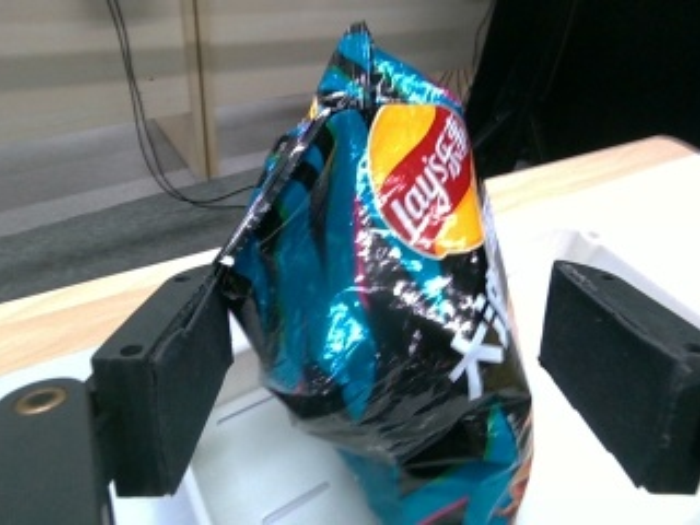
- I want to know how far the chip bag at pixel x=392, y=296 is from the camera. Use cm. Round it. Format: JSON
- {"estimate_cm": 8}
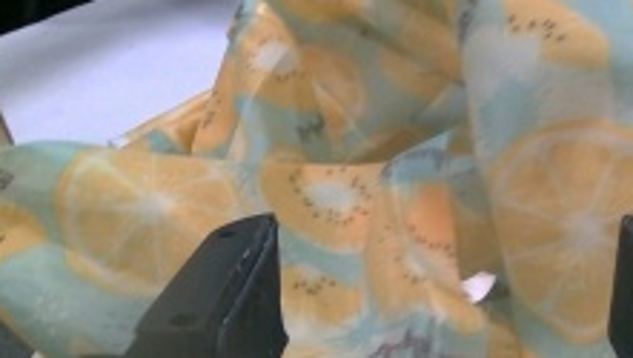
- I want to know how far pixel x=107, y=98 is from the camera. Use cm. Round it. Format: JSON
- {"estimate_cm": 44}
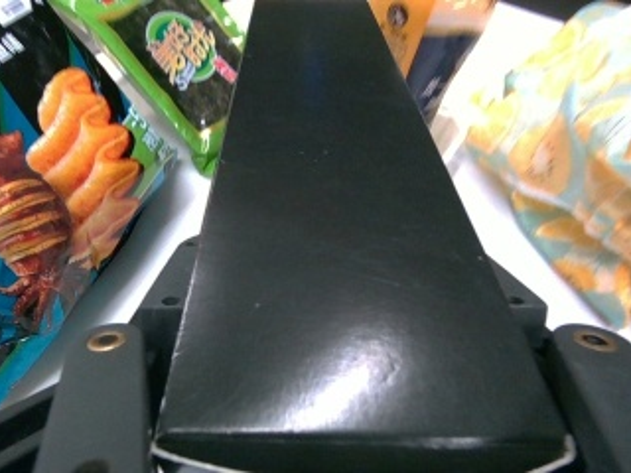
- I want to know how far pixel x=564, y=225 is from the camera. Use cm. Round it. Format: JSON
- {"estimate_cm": 27}
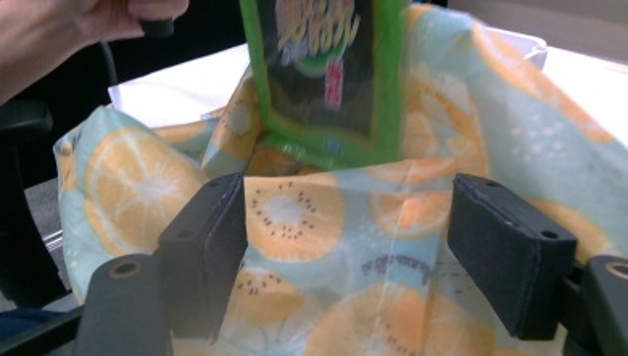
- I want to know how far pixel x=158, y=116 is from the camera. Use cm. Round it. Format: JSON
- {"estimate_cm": 45}
